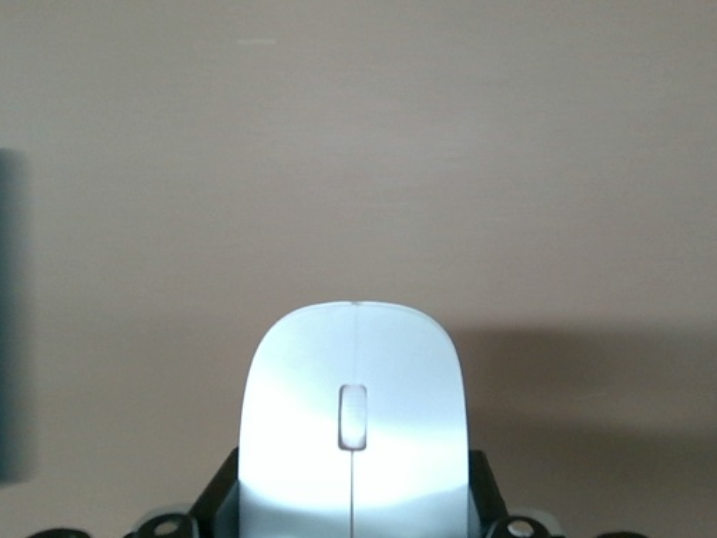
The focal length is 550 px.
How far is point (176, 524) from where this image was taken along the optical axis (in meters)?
0.12

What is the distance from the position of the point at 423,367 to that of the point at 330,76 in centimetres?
19.1

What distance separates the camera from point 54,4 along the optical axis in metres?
0.31

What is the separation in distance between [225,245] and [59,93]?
130mm

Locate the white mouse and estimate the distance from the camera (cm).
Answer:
(355, 448), 13.3 cm

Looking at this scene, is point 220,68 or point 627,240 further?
point 220,68

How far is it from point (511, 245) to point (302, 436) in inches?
6.62

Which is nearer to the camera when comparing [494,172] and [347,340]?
[347,340]

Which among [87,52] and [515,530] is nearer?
[515,530]

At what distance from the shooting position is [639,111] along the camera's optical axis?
24.7cm

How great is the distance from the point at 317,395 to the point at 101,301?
0.23m

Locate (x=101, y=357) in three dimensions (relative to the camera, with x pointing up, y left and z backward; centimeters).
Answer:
(-5.2, 15.0, -32.6)

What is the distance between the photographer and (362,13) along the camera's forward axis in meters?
0.27

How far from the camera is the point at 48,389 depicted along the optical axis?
336 mm

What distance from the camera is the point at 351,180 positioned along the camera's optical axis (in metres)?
0.28

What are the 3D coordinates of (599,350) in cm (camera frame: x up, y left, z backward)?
(-4.0, -11.9, -26.1)

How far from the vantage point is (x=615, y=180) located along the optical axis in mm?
252

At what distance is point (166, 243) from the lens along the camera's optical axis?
31.0 cm
